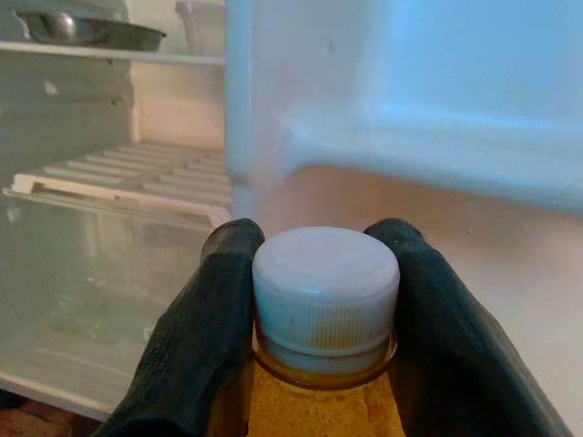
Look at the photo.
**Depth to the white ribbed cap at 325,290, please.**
6.3 cm

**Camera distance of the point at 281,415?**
7.1 cm

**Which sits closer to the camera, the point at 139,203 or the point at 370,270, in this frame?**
the point at 370,270

